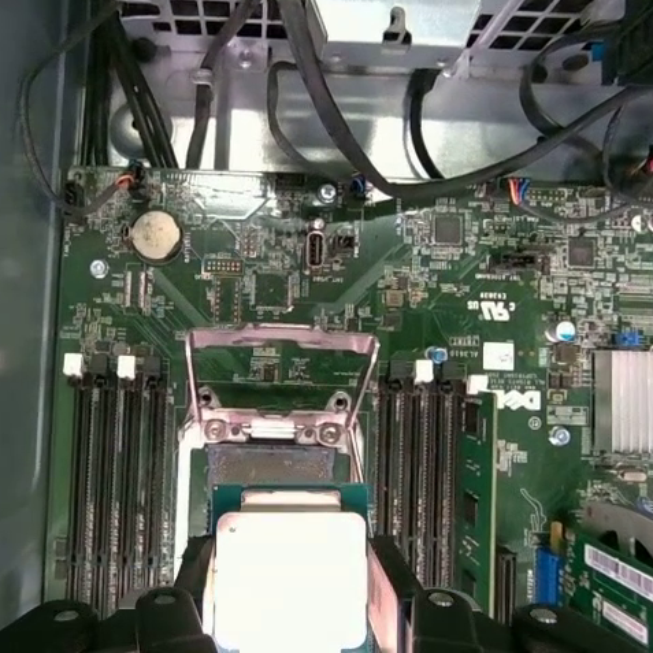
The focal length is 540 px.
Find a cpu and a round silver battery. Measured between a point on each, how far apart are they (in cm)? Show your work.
Cpu: pixel (289, 578), depth: about 14.9 cm
Round silver battery: pixel (155, 237), depth: about 22.2 cm
Offset across the image: about 11.8 cm
Depth offset = 22.2 - 14.9 = 7.3 cm
Straight-line distance = sqrt(offset across the image^2 + depth offset^2) = sqrt(11.8^2 + 7.3^2) = 13.9 cm
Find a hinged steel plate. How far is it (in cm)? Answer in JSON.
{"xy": [281, 363], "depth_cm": 22.6}
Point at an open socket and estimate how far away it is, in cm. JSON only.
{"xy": [277, 468], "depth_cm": 21.8}
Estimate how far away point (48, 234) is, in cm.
21.9
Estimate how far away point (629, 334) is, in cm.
22.2
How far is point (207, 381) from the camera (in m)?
0.225
